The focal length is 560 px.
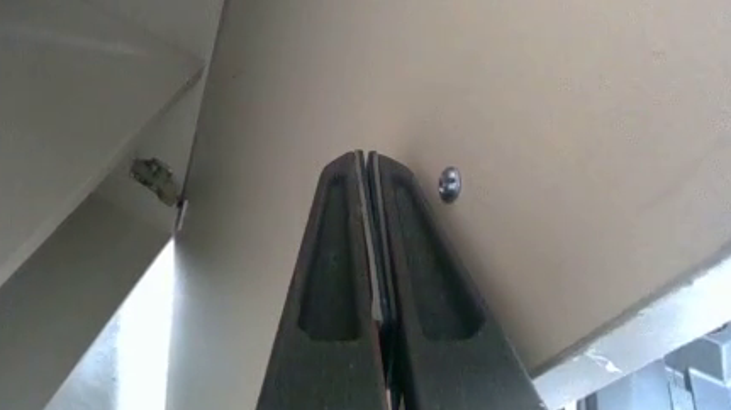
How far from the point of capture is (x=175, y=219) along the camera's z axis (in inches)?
23.67

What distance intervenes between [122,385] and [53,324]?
5.67 inches

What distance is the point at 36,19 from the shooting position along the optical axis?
1.380ft

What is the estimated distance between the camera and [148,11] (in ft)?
1.468

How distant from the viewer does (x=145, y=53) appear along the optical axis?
445 millimetres

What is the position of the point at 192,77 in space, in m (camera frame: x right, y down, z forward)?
(-0.147, -0.108, 0.454)

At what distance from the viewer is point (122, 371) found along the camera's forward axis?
645 mm

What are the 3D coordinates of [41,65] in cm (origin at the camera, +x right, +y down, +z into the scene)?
(-24.4, -10.6, 39.5)

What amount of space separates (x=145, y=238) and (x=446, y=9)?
0.567 metres

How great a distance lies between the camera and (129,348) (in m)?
0.658

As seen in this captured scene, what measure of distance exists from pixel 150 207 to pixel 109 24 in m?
0.225

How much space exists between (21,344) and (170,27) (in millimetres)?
339

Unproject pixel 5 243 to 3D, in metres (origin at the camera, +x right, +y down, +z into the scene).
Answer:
(-0.209, 0.022, 0.303)

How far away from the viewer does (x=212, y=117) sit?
44.5 cm

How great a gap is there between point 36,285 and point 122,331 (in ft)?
0.477

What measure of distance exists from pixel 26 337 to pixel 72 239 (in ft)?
0.380

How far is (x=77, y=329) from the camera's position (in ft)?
1.785

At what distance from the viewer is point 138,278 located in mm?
596
